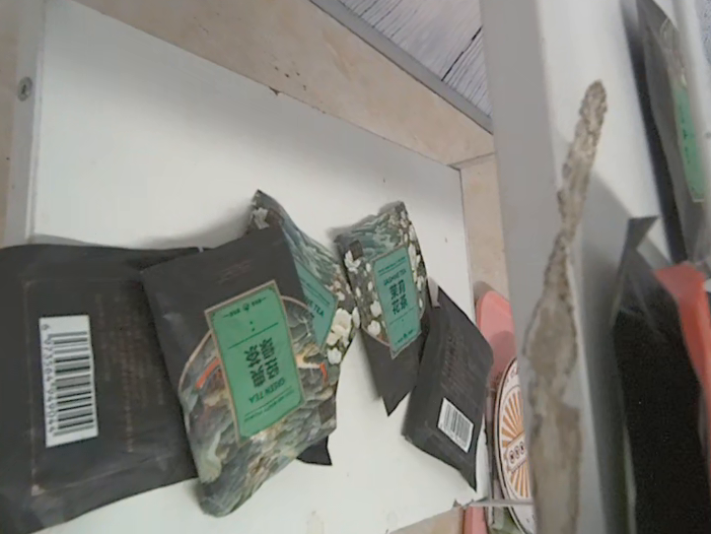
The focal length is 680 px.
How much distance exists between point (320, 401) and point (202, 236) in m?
0.083

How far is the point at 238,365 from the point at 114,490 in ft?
0.186

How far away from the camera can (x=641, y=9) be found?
0.176 m

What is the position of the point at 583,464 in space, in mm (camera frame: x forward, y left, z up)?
(109, -36, -29)

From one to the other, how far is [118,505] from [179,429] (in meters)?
0.028

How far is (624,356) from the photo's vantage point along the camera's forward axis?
0.117 meters

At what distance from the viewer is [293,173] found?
0.320 m

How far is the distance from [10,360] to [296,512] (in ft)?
0.445

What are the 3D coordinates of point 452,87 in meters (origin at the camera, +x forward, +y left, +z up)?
(0.841, -0.128, 0.214)

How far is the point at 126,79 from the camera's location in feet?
0.825

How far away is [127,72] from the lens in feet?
0.826

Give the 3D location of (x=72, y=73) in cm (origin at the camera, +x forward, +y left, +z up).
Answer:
(23.4, 9.5, 6.2)

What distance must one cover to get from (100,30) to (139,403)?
123 mm

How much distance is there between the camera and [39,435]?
0.211 meters

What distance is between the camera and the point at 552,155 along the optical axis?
115 millimetres

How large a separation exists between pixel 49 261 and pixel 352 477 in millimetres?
171

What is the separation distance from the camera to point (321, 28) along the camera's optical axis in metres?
0.620

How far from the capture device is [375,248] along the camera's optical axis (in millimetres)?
352
